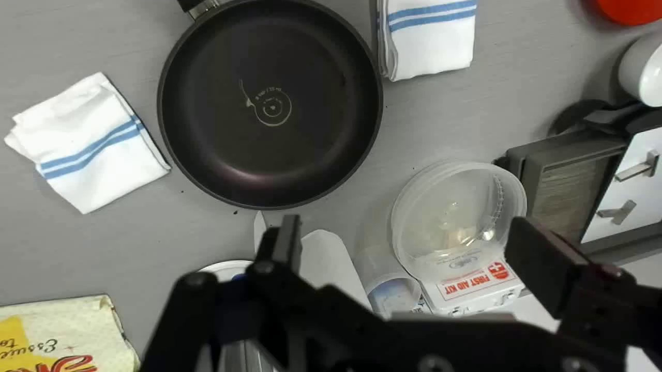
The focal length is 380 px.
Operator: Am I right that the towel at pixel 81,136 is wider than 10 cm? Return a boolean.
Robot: True
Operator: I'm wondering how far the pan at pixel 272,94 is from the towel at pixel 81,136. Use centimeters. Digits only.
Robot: 26.3
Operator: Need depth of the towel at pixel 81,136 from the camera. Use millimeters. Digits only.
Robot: 512
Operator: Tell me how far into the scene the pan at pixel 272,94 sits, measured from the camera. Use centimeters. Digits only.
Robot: 55.4
